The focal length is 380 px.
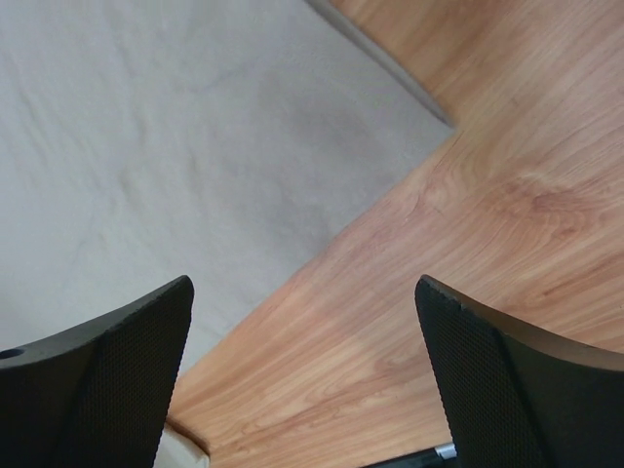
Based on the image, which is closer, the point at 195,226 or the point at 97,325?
the point at 97,325

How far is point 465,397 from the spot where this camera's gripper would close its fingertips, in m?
0.069

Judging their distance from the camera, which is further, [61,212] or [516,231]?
[61,212]

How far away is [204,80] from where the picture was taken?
206 millimetres

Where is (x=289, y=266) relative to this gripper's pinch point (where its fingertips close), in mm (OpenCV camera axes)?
(-11, 2, 93)

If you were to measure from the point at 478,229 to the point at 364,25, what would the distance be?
0.362 ft

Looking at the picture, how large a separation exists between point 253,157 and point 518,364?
0.566 ft

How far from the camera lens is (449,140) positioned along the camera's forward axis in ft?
0.570

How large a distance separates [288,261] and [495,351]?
0.537ft

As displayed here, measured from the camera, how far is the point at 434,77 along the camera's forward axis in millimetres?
164

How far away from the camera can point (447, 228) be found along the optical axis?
19.3cm

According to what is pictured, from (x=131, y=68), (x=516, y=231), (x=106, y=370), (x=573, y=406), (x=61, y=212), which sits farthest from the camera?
(x=61, y=212)

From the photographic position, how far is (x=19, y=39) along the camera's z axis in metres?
0.241

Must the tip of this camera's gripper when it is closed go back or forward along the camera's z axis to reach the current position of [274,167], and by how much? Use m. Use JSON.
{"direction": "forward", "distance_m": 0.065}

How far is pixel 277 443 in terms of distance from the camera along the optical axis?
1.111 feet

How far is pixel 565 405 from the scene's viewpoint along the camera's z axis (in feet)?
0.209

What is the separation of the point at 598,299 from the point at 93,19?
12.15 inches

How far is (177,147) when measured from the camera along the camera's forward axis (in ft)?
0.763

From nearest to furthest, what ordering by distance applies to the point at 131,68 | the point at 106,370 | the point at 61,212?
the point at 106,370, the point at 131,68, the point at 61,212

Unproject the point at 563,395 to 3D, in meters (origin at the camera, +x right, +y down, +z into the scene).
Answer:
(0.044, 0.028, 0.064)

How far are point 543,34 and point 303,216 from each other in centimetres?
13.9

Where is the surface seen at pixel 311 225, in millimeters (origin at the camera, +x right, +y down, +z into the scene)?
(2, -4, 222)

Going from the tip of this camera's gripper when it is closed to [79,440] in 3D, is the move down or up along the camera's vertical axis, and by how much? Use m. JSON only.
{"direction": "down", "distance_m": 0.021}

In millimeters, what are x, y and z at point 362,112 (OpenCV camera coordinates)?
(26, -58, 183)

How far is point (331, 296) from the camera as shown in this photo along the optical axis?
0.790ft

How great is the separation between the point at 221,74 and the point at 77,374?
0.170 metres

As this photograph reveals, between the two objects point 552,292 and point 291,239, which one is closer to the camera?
point 552,292
